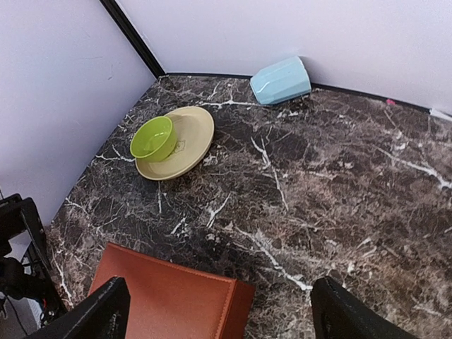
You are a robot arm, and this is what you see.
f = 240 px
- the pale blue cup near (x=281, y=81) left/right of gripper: right
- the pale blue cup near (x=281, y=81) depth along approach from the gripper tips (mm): 402
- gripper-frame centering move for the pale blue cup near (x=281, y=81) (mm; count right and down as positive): [116, -54]
